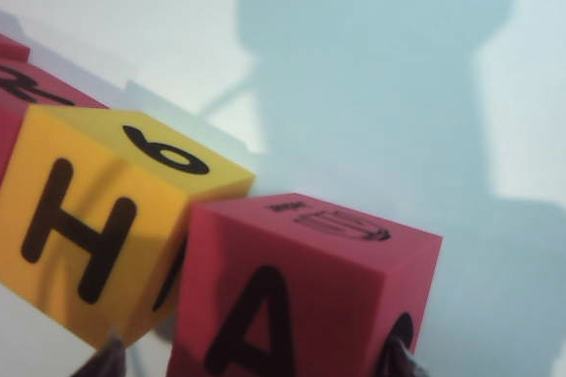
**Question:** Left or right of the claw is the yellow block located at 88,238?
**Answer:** left

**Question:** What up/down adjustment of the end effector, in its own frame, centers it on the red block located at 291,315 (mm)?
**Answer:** 8 millimetres up

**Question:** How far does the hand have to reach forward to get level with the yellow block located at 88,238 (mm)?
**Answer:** approx. 27 millimetres

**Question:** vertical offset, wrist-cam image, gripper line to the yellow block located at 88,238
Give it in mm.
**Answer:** 8 millimetres up

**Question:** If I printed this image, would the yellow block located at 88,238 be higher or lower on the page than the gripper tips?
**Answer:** higher

